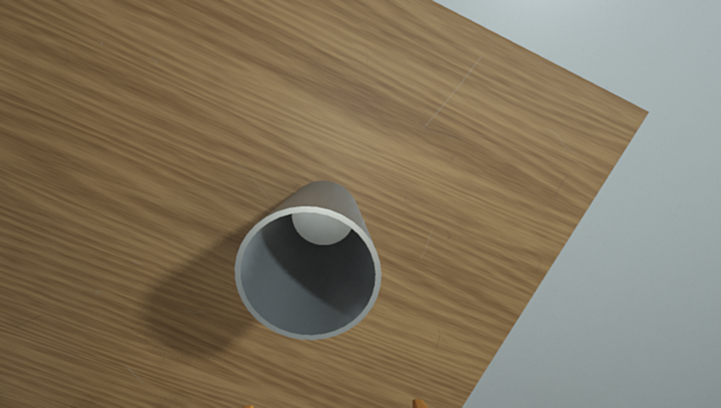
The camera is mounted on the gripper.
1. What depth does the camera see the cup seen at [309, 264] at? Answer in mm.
approximately 296 millimeters
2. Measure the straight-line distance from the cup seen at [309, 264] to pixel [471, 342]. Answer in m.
approximately 0.164 meters
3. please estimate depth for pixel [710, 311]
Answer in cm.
approximately 130.4 centimeters
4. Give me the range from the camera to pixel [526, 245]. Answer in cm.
approximately 33.2 centimeters
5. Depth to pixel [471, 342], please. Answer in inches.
approximately 14.0 inches
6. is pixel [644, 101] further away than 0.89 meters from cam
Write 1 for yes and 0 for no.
1
